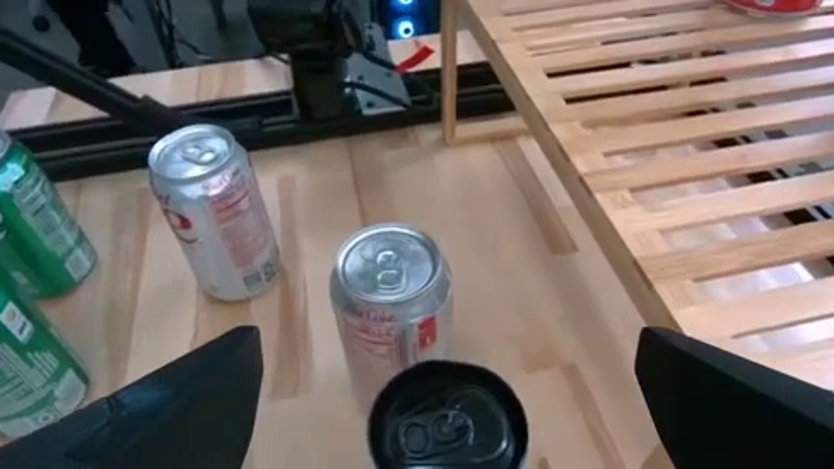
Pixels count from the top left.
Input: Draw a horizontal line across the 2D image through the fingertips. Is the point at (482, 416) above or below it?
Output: The point at (482, 416) appears below the fingertips in the 2D image.
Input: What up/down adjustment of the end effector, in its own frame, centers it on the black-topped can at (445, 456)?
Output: It's 68 mm down.
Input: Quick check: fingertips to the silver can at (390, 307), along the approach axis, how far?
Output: Around 151 mm forward.
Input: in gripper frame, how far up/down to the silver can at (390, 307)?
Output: Move the gripper 61 mm down.
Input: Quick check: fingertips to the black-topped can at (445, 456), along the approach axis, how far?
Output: Around 53 mm forward.
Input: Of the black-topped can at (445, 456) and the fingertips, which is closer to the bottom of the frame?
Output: The black-topped can at (445, 456) is nearer the bottom of the frame than the fingertips.
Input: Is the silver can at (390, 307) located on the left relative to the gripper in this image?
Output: yes
